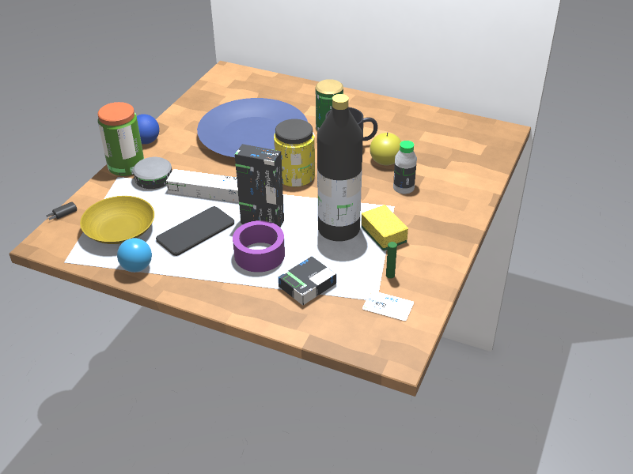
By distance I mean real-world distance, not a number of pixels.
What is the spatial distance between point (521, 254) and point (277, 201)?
1457mm

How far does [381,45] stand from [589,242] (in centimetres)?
129.9

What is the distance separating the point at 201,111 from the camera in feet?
6.757

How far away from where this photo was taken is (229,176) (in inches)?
70.38

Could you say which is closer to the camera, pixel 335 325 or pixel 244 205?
pixel 335 325

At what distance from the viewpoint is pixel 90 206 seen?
171.3 centimetres

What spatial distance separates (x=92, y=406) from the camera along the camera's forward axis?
237.3cm

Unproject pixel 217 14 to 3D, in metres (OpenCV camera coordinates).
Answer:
(-0.263, -0.594, 2.173)

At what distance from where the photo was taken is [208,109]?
2068mm

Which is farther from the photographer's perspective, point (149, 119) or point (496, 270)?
point (496, 270)

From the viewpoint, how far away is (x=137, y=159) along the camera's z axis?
6.020ft

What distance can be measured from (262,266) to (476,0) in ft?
2.639

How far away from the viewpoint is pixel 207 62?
394.6cm

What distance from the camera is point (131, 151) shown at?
1.811 m

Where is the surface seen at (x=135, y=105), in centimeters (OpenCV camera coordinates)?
(-81.0, -59.0, 365.1)

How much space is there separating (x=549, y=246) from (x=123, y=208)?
169.9cm

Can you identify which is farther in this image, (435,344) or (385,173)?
(385,173)
